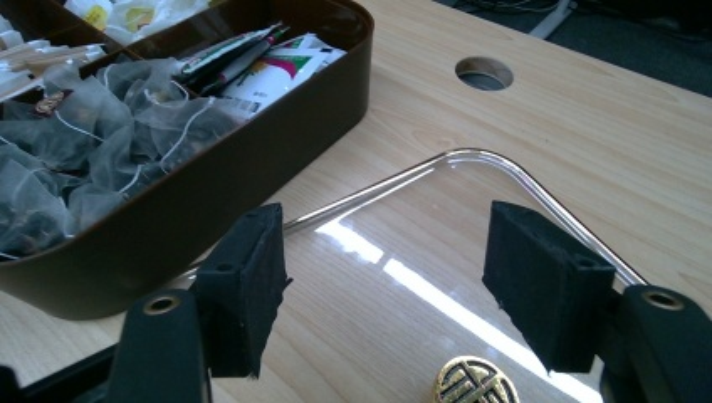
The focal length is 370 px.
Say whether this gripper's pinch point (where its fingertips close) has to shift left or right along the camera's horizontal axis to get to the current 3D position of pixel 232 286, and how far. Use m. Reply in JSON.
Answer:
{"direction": "left", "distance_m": 0.031}

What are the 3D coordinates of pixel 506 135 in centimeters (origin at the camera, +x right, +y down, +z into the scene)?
(11.1, -4.9, 26.9)

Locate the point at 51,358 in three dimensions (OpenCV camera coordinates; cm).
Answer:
(-14.5, 7.5, 17.2)

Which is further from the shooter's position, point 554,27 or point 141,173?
point 554,27

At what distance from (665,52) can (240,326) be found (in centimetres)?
195.0

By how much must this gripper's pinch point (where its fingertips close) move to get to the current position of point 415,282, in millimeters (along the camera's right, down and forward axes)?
(24, 38, 87)

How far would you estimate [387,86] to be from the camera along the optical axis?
0.300 m

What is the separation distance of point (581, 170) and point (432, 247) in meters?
0.127

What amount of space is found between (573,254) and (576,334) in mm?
16

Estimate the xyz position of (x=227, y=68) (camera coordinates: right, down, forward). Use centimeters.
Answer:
(-8.1, -8.5, 23.1)

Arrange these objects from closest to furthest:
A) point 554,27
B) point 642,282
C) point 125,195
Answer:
1. point 125,195
2. point 642,282
3. point 554,27

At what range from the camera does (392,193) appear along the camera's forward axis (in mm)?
235

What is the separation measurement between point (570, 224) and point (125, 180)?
0.819ft

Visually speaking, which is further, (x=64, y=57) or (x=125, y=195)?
(x=64, y=57)

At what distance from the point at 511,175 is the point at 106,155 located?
23.8 centimetres

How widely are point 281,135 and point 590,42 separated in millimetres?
1723

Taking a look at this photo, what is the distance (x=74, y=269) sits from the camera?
149 mm

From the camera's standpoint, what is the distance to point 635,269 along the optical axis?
8.16 inches

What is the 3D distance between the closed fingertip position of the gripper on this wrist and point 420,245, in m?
0.107

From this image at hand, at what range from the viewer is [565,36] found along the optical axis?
4.920 ft

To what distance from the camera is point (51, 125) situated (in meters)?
0.184

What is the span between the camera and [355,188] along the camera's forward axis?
237 millimetres

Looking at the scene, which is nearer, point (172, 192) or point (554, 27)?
point (172, 192)

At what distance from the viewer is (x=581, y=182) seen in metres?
0.244

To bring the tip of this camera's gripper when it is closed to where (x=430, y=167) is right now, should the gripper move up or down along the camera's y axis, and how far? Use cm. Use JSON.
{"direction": "up", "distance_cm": 3.0}

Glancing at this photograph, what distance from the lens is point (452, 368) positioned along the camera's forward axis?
0.149 metres

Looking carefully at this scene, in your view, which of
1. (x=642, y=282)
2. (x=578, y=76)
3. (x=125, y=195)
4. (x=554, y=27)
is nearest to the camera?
(x=125, y=195)
